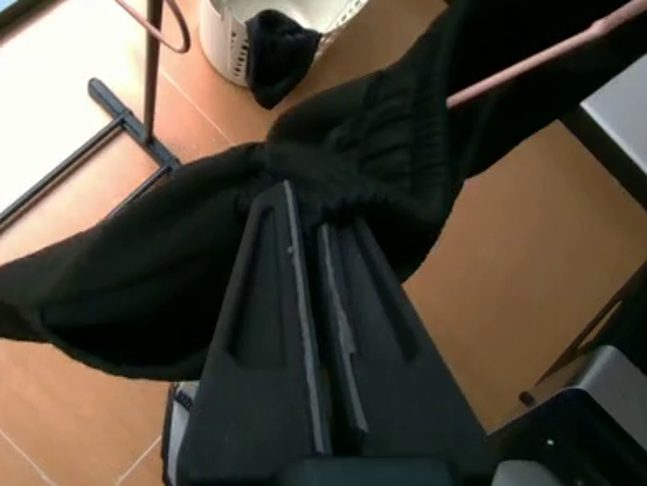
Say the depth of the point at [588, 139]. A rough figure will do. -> 1.66 m
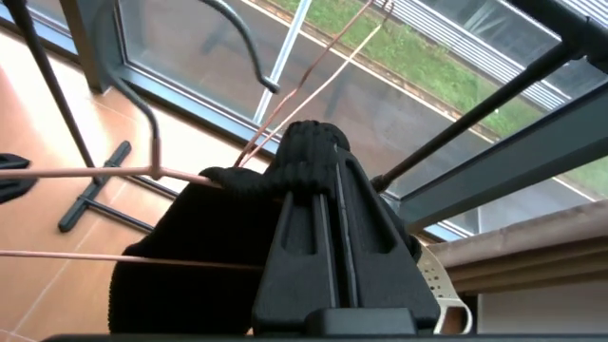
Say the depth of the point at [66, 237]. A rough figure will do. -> 0.55 m
